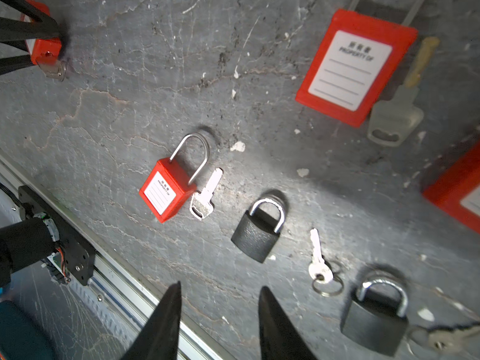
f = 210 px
Q: What forward distance along the gripper's pointing direction separates the fingertips from the key near <57, 68>?
A: 0.214 metres.
Q: Vertically, in the gripper's view, how far is the key near <57, 68> from the jaws' center line?
A: Up by 0.084 metres.
Q: Exercise: find the lateral displacement from the fingertips to the key near <57, 68>.
A: Left by 0.188 metres.
